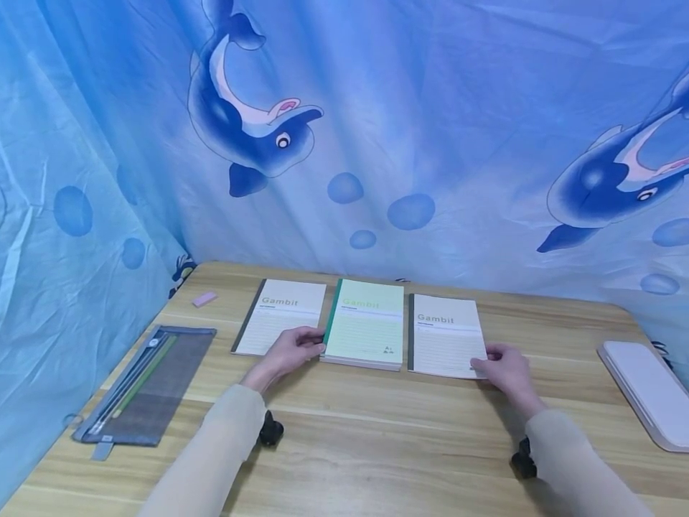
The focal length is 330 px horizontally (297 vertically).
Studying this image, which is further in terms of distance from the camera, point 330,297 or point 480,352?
point 330,297

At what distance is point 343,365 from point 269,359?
0.142m

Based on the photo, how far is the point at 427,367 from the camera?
0.594 m

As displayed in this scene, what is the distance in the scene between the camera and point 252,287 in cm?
74.1

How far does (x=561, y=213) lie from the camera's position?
56.1 cm

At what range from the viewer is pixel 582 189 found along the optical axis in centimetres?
52.3

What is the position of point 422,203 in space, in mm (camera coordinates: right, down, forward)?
(146, -113, 613)

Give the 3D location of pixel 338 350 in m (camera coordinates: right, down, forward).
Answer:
(-0.010, 0.183, 0.596)

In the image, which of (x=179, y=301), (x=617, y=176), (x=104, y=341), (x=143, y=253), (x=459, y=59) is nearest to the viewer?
(x=459, y=59)

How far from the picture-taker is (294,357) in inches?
21.11

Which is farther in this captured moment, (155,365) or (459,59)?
(155,365)

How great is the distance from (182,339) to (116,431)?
180mm

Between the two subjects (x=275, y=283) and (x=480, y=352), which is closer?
(x=480, y=352)

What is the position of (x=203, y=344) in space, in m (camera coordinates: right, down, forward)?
(-0.259, 0.177, 0.625)

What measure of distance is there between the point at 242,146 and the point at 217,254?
1.087ft

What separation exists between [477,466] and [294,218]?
562 mm

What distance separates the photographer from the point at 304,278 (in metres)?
0.778

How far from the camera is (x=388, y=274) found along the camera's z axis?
77.9cm

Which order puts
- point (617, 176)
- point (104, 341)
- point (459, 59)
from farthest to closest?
point (104, 341) → point (617, 176) → point (459, 59)

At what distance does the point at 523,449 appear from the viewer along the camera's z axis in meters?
0.439

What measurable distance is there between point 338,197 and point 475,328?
408 millimetres

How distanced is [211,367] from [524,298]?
686mm

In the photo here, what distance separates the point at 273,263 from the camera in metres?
0.803
